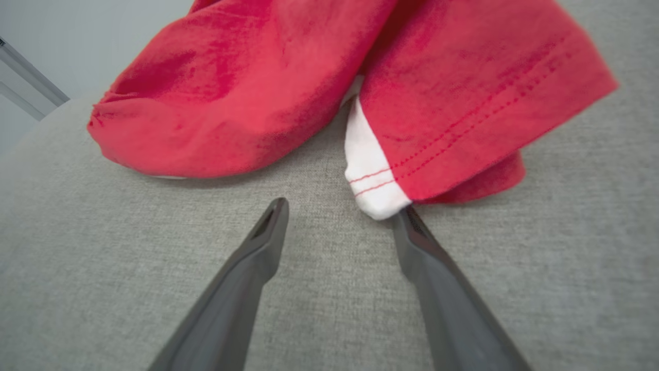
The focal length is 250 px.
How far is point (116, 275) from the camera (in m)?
0.124
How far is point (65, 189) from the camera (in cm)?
19.2
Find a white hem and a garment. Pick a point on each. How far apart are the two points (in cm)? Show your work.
White hem: at (373, 181), depth ≈ 9.4 cm
Garment: at (289, 93), depth ≈ 11.2 cm
Difference in the image plane ≈ 5.2 cm
Depth difference = 11.2 - 9.4 = 1.8 cm
Distance = √(difference in the image plane² + depth difference²) = √(5.2² + 1.8²) = 5.5 cm
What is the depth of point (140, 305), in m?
0.110
